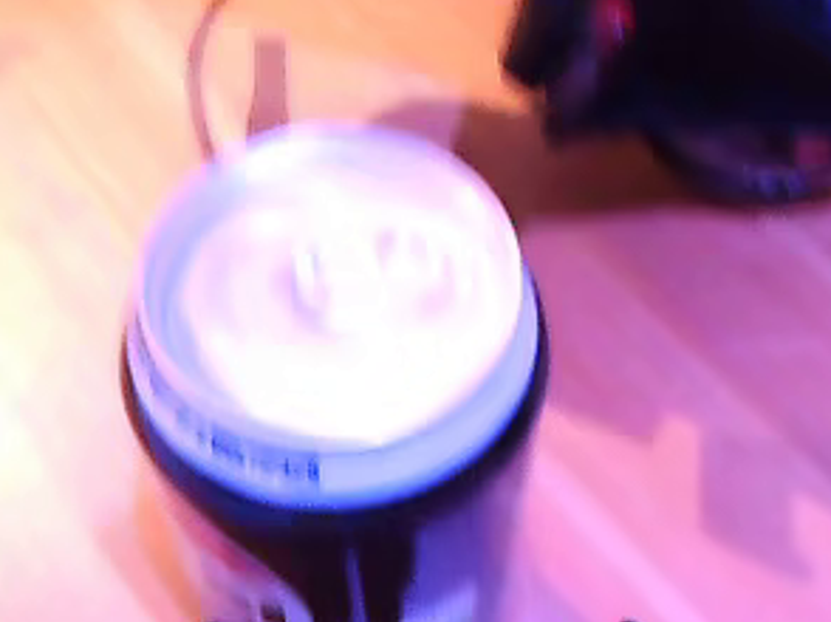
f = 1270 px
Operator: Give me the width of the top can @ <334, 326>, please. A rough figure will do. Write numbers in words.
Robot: six centimetres
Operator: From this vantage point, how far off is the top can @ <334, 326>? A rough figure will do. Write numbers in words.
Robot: eighteen centimetres
